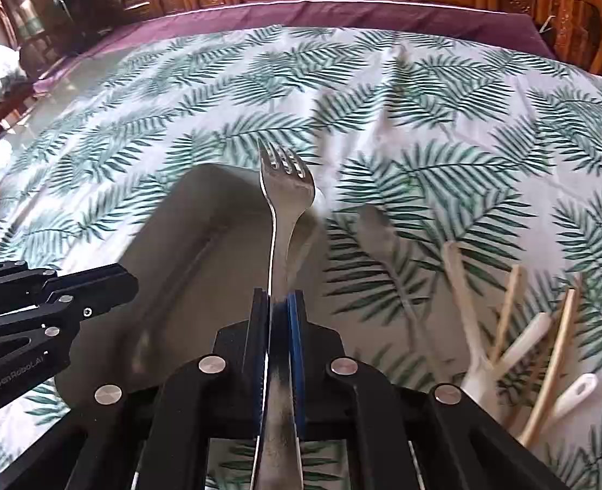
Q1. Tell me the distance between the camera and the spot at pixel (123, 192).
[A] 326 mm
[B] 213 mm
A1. [A]

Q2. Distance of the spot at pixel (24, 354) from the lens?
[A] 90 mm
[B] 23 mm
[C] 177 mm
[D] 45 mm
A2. [A]

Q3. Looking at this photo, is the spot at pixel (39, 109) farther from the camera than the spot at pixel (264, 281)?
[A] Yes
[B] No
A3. [A]

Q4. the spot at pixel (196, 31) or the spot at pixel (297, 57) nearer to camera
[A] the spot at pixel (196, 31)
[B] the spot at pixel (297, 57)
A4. [B]

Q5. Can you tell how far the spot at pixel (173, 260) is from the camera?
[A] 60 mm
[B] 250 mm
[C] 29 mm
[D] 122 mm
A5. [B]

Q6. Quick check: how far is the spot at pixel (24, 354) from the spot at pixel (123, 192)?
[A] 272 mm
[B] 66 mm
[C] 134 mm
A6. [A]

